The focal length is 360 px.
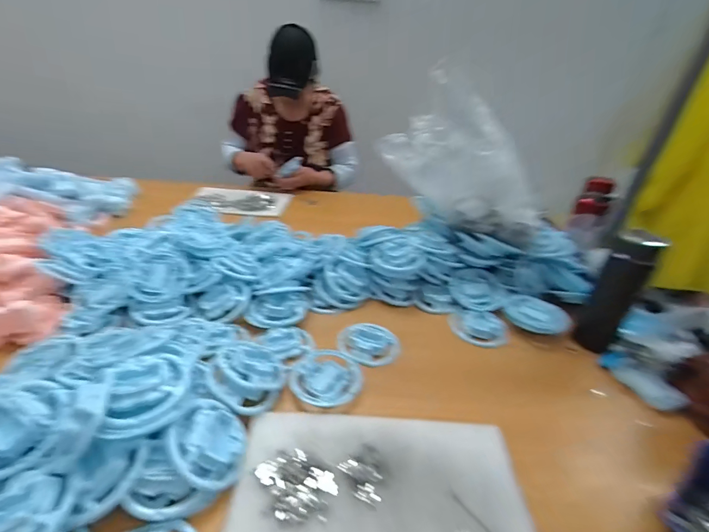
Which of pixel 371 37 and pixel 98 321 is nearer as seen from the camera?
pixel 98 321

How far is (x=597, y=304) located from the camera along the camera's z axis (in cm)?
66.5

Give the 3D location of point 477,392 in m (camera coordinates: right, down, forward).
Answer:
(0.244, 0.250, 0.702)

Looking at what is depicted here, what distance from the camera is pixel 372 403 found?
2.646 ft

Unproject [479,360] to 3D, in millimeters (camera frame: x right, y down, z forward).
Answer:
(248, 189, 706)

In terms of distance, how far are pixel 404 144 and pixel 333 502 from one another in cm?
66.9

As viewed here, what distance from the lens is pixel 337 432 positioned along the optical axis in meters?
0.473

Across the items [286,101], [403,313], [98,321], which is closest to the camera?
[98,321]

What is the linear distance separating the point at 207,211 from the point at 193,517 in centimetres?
76.3

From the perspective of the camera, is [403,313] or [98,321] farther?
[403,313]

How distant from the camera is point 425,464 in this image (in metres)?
0.441

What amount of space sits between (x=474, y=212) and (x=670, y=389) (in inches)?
16.70

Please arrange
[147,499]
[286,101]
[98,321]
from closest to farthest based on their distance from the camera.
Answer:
[147,499], [98,321], [286,101]

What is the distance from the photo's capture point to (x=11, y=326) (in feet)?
1.859

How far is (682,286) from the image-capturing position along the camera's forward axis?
1667mm

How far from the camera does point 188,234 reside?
2.359 ft

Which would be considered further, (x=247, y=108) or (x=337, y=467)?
(x=247, y=108)

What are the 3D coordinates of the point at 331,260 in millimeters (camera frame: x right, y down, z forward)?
(-47, -10, 717)

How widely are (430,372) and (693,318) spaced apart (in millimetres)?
504

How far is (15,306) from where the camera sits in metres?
0.566

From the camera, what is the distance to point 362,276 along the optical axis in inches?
28.46

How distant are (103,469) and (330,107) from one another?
1.241m

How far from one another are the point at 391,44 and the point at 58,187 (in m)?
1.226
